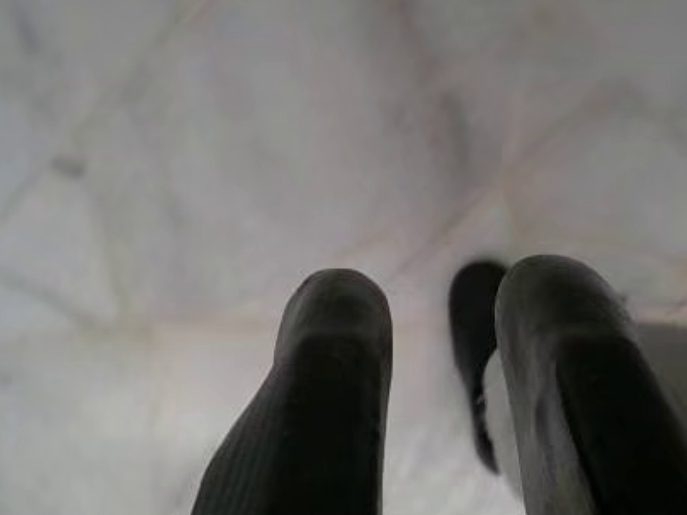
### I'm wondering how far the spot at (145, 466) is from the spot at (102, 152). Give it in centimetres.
31.4 centimetres

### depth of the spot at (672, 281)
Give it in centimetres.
61.9 centimetres

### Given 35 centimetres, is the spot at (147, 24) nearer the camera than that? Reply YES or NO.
NO

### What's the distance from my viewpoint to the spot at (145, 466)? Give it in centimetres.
70.7 centimetres

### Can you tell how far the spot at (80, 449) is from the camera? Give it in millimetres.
716 millimetres

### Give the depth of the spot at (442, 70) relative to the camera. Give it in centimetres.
63.3 centimetres

